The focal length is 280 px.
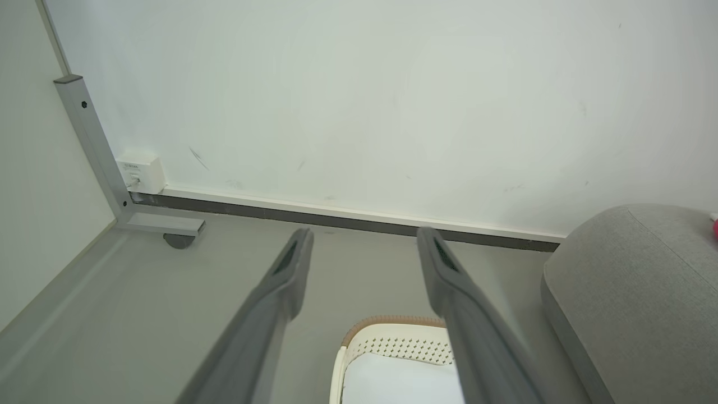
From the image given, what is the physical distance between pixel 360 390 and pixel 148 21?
0.792 metres

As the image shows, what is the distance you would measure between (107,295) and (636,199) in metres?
1.354

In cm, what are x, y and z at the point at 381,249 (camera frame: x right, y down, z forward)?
(6.4, 10.2, 77.8)

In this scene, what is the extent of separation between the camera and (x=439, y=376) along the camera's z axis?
479mm

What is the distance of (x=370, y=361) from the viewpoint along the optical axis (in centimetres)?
46.7

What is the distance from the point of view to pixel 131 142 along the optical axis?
67.0cm

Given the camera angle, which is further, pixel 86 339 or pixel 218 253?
pixel 218 253

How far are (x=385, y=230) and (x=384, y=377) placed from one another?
1.429 feet

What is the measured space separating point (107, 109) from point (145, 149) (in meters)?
0.115

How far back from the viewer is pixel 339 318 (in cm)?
59.1

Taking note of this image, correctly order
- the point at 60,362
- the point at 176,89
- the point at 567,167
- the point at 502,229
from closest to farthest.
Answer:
1. the point at 60,362
2. the point at 176,89
3. the point at 567,167
4. the point at 502,229

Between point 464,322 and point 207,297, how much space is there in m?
0.646

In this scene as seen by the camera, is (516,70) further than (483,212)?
No

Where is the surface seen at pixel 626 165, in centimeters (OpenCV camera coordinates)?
(70.0, -12.8, 68.6)

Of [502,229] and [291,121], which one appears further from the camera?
[502,229]

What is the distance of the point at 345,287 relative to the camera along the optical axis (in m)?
0.658

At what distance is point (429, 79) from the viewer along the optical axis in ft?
1.894

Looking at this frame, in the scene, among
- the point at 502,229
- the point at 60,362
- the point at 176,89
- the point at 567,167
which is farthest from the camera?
the point at 502,229

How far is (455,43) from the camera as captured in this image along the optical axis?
21.08 inches

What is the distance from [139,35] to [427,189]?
730 millimetres

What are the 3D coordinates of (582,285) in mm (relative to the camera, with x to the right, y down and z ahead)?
(435, 139, 517)

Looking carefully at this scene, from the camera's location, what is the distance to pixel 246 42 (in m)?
0.540

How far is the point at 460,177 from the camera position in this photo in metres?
0.718
